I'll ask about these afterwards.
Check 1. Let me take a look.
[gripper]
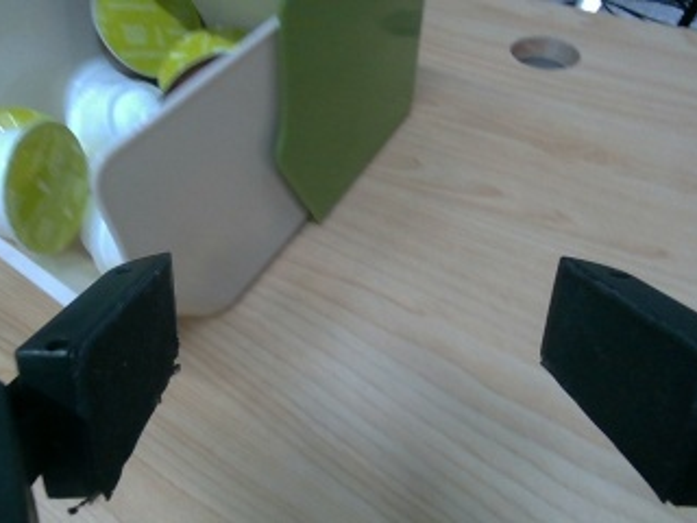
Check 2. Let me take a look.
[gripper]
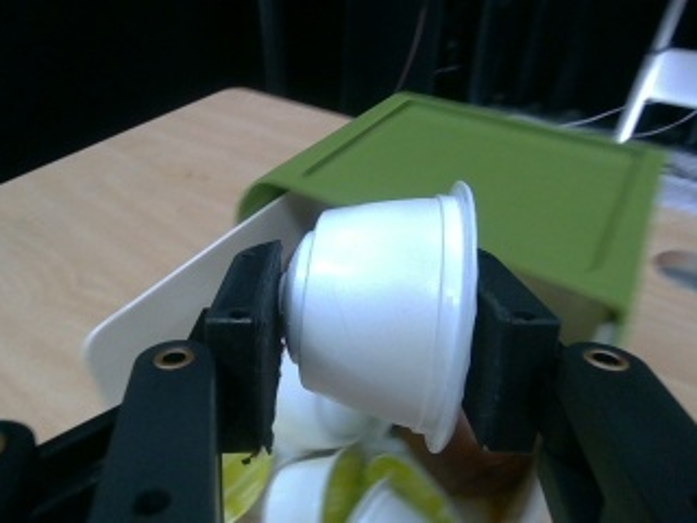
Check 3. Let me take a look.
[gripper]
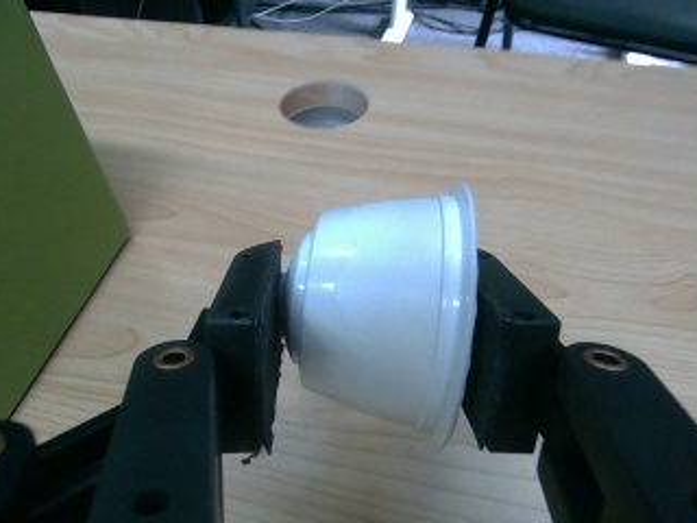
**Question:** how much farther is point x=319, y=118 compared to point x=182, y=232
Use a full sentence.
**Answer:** Seen from the camera, point x=319, y=118 lies further off than point x=182, y=232 by about 72 mm.

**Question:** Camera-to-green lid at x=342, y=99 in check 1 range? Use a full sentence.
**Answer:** Measured from the camera, the green lid at x=342, y=99 in check 1 is 223 mm away.

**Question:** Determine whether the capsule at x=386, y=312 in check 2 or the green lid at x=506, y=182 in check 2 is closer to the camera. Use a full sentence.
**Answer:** Of the capsule at x=386, y=312 in check 2 and the green lid at x=506, y=182 in check 2, the camera is closer to the capsule.

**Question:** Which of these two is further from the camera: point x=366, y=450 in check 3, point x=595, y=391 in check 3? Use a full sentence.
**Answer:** Between point x=366, y=450 in check 3 and point x=595, y=391 in check 3, the greater distance from the camera belongs to point x=366, y=450 in check 3.

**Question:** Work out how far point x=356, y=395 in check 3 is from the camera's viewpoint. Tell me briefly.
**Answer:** Point x=356, y=395 in check 3 is at a depth of 88 mm.

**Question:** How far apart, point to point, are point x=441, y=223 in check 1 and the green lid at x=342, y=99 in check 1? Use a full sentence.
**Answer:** In the real scene, point x=441, y=223 in check 1 and the green lid at x=342, y=99 in check 1 are separated by 84 mm, point to point.

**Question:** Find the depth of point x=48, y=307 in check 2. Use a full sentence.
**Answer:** The camera is separated from point x=48, y=307 in check 2 by 313 mm.

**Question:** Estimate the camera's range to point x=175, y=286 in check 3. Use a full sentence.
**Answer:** Point x=175, y=286 in check 3 appears at a camera distance of 180 mm.

